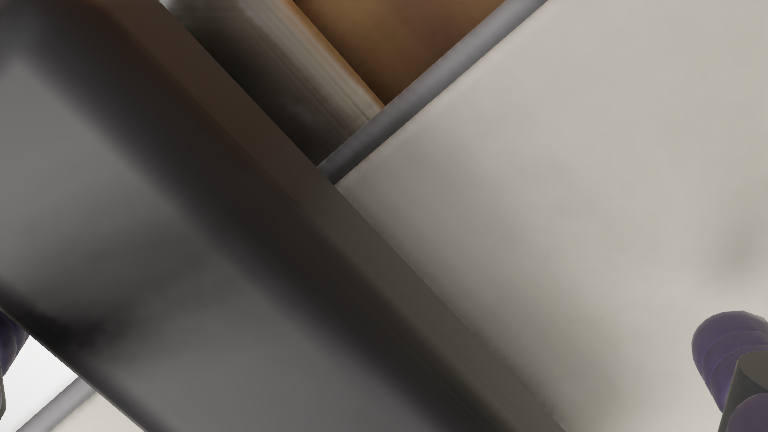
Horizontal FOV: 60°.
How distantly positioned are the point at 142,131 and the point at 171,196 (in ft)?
0.03

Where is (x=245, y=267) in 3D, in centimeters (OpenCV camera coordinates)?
(-2.1, 0.8, 10.2)

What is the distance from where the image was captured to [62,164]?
9.7cm

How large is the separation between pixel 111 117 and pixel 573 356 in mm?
120

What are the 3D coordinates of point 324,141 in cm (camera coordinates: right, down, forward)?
(-1.4, -1.8, 16.1)

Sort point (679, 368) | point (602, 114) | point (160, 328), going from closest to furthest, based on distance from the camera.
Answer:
point (160, 328)
point (602, 114)
point (679, 368)

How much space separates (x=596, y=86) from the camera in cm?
14.3

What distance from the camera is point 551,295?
158 mm

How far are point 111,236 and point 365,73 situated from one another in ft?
0.30

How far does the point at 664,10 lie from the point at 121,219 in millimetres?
113

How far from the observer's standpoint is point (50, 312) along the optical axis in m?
0.10

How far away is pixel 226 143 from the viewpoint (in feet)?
0.34

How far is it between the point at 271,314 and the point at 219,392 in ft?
0.06

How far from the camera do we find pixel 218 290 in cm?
10.3

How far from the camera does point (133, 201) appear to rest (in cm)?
9.8

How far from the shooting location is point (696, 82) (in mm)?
142

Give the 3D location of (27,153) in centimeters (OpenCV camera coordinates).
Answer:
(-5.2, -0.9, 9.6)

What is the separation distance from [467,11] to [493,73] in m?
0.03

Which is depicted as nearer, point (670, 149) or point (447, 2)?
point (670, 149)

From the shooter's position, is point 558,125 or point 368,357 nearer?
point 368,357

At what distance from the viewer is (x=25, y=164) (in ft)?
0.32

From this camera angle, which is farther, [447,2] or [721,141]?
[447,2]

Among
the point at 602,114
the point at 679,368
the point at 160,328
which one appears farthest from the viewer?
the point at 679,368
